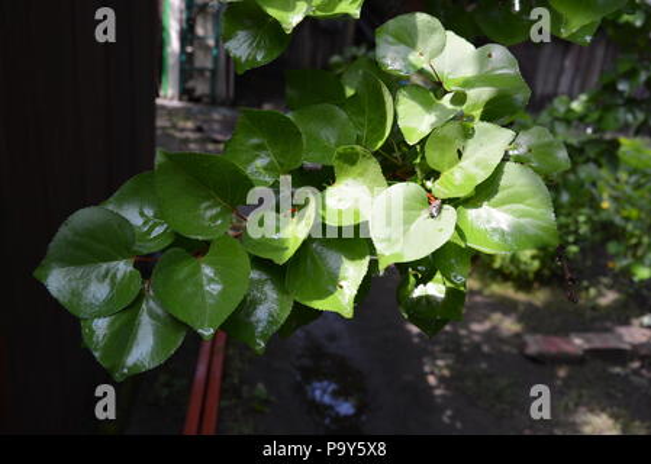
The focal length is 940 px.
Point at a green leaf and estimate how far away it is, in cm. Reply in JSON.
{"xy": [92, 264], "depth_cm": 55.5}
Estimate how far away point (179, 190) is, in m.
0.548
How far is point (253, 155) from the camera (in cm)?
55.8
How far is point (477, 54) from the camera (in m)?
0.570
